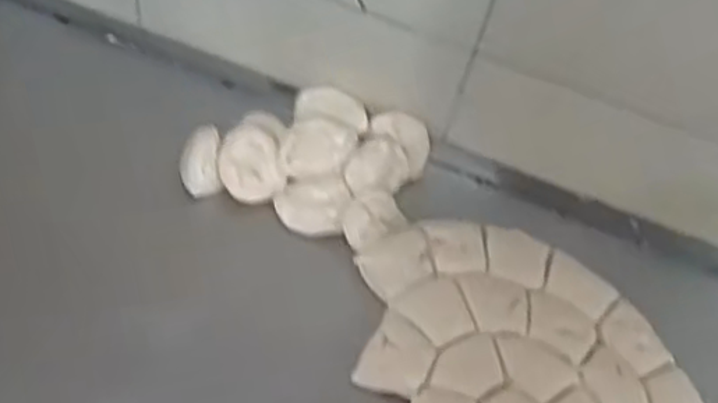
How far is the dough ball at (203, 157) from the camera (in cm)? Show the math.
Opposite edges: (199, 126), (202, 198)
Real size ≈ 6.1 cm
Size in the image = √((202 - 199)² + (198 - 126)²) = 72 px
Focal length ≈ 860 px
Distance from the camera = focal length · real size / size in the image = 860 · 6.1 / 72 = 72.9 cm
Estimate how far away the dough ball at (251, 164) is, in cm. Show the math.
Opposite edges: (251, 124), (251, 204)
Real size ≈ 6.9 cm
Size in the image = 204 - 124 = 80 px
Distance from the camera = focal length · real size / size in the image = 860 · 6.9 / 80 = 74.2 cm
